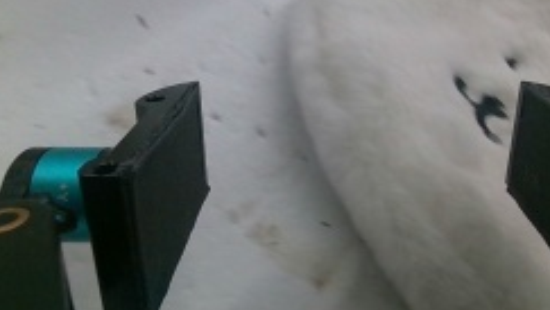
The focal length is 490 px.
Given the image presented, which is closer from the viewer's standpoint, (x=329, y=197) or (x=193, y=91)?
(x=193, y=91)

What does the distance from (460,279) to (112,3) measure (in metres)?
0.14

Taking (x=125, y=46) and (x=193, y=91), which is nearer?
(x=193, y=91)

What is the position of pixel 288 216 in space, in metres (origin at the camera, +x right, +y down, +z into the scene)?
(0.004, 0.016, 0.136)

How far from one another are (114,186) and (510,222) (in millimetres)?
94

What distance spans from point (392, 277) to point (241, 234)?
0.04 meters

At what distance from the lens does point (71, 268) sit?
9.9cm

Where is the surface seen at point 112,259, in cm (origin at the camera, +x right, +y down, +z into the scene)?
(-2.3, 1.5, 7.4)

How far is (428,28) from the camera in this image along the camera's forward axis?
0.592 ft

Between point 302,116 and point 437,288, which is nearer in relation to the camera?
point 437,288

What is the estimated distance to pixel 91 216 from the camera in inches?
2.85

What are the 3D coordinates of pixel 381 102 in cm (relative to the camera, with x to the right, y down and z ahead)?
(3.3, -1.6, 15.0)

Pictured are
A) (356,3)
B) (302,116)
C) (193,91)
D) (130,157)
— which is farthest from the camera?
(356,3)

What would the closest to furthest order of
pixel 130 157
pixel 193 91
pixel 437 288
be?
pixel 130 157 → pixel 193 91 → pixel 437 288

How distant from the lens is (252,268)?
127 mm

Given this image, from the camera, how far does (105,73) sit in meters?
0.15

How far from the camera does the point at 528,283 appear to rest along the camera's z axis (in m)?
0.12

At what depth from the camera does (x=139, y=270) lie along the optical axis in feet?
0.25

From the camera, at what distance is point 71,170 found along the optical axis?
7.9 centimetres

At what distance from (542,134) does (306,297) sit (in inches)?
2.67

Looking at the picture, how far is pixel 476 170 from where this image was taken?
0.14 m

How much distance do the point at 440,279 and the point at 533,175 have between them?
43mm
